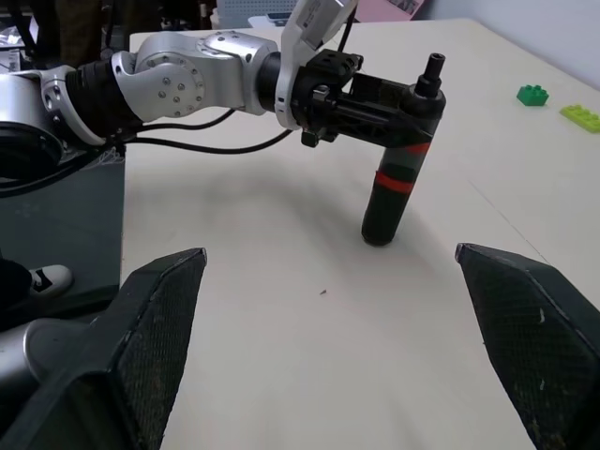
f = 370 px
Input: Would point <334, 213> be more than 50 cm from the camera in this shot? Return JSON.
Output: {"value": false}
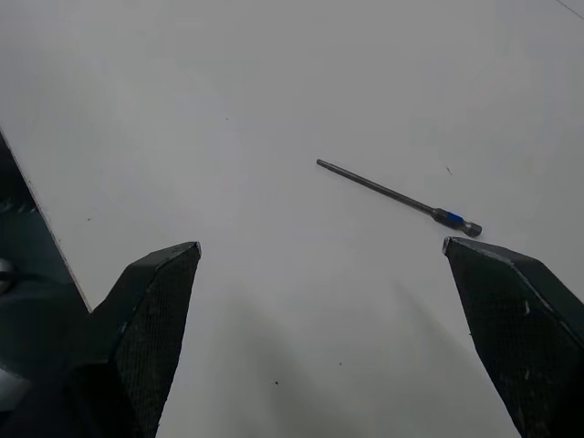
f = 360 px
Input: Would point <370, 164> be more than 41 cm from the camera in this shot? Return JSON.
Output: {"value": false}
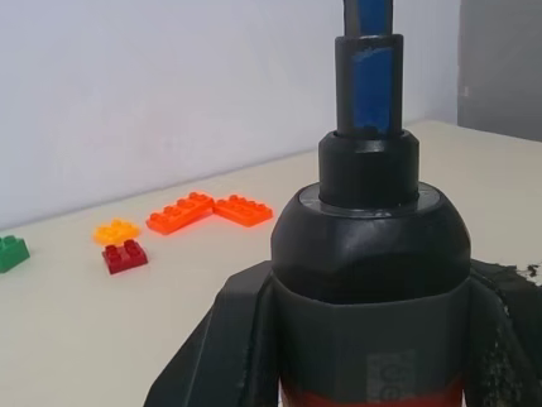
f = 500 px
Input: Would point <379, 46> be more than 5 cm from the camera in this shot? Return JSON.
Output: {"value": true}
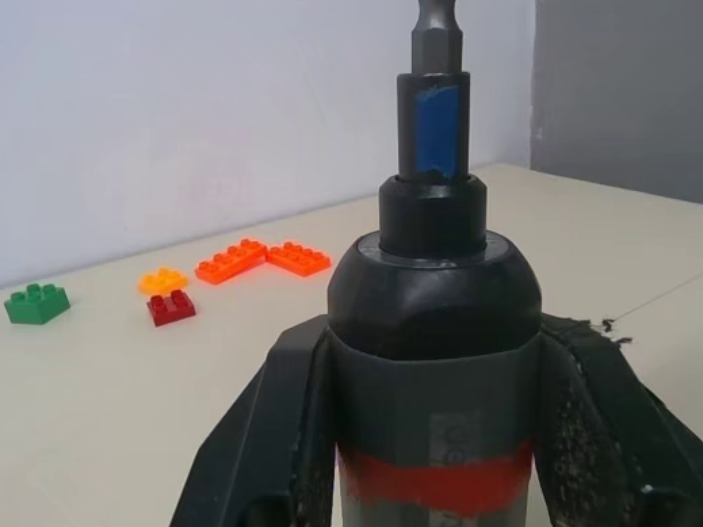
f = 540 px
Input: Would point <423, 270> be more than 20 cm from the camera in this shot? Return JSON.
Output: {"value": false}
